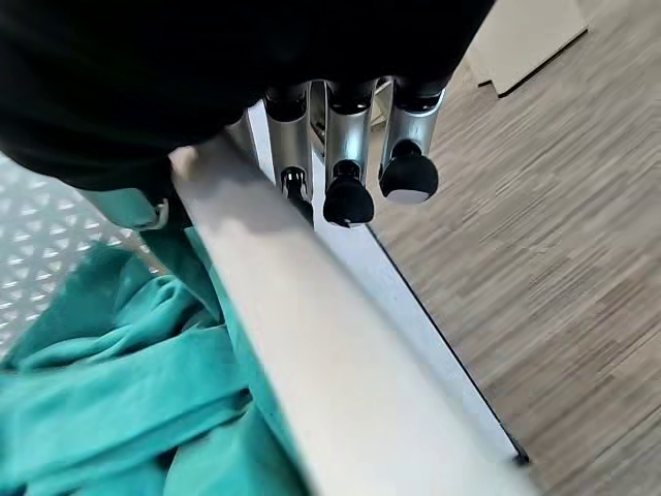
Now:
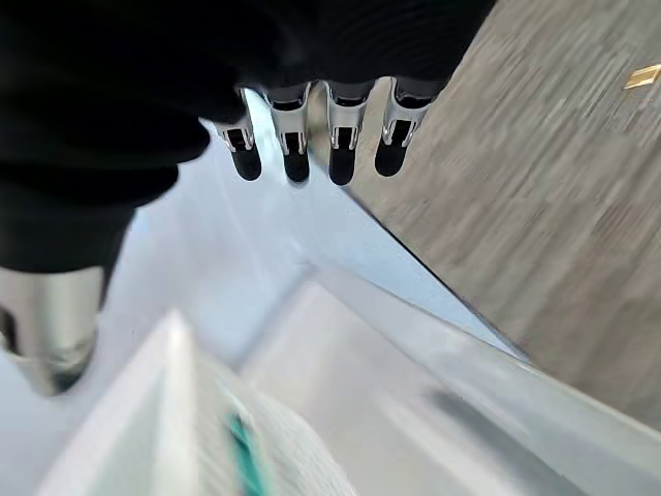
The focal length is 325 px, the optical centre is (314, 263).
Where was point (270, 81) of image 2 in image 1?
on the gripper
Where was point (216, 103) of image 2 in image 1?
on the gripper
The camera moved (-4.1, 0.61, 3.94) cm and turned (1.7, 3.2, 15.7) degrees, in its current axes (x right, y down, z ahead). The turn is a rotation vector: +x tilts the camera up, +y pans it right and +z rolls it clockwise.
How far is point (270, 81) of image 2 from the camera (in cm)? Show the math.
Match in image 1: it moves with the camera, so can't triangulate
Estimated depth ≈ 6.6 cm
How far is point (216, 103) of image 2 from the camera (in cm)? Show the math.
Match in image 1: it moves with the camera, so can't triangulate
Estimated depth ≈ 6.3 cm
